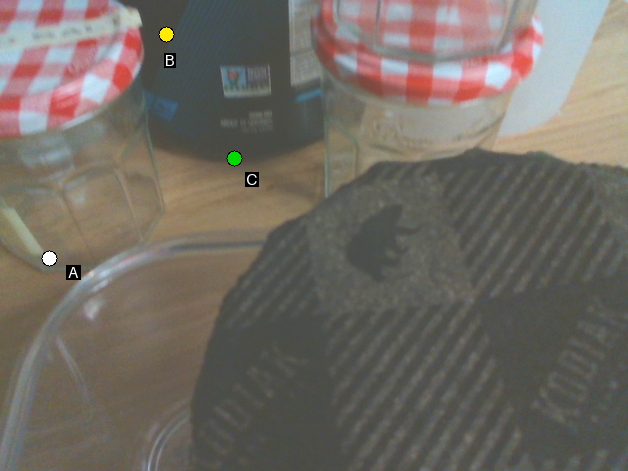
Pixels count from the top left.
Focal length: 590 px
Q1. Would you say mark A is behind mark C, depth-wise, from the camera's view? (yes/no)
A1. No.

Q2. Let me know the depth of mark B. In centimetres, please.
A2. 23.2 cm.

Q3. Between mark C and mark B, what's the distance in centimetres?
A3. 6.5 cm.

